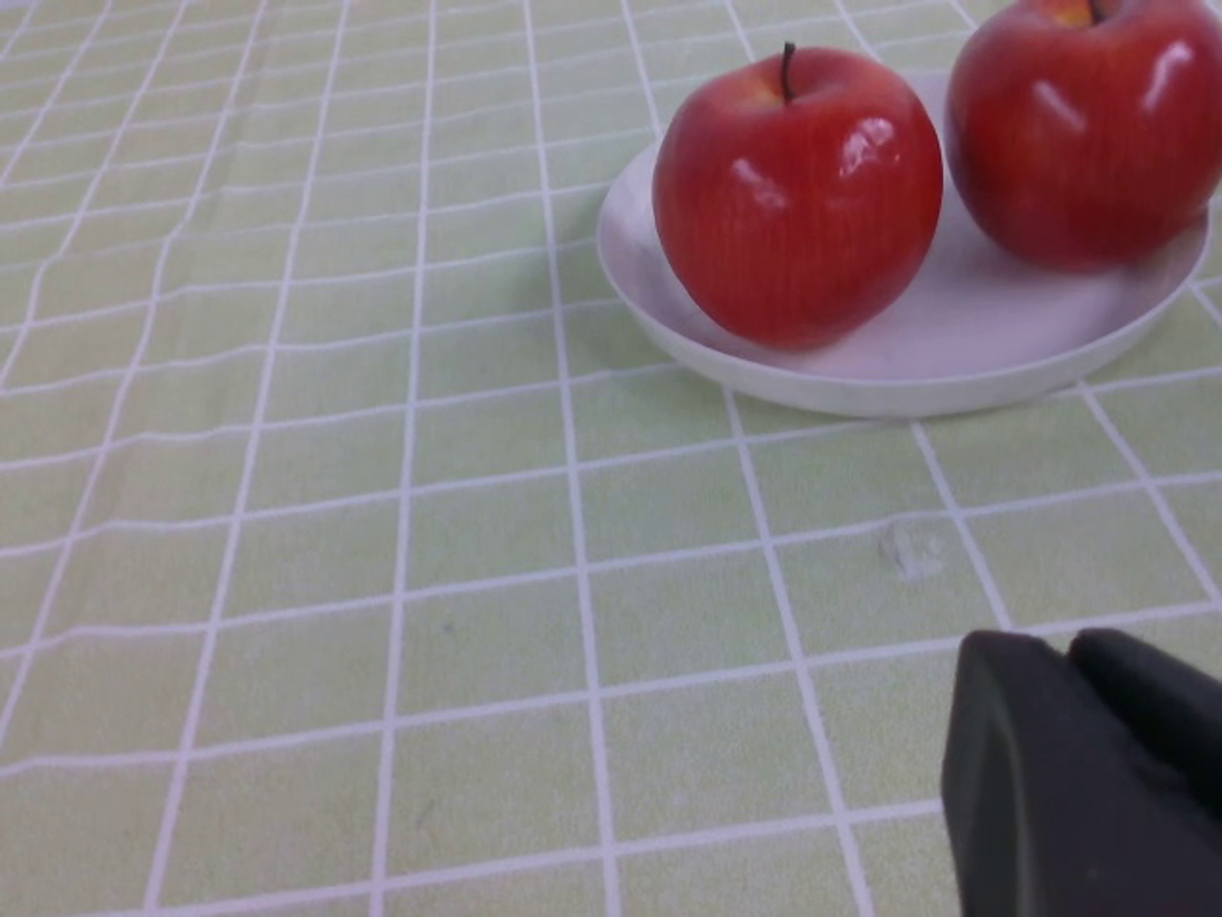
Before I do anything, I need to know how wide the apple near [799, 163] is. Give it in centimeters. 8.0
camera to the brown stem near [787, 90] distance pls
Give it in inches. 12.3
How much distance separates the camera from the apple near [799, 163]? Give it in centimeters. 29.6
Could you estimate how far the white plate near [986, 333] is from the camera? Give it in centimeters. 34.6
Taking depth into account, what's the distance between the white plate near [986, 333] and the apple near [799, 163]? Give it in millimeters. 89
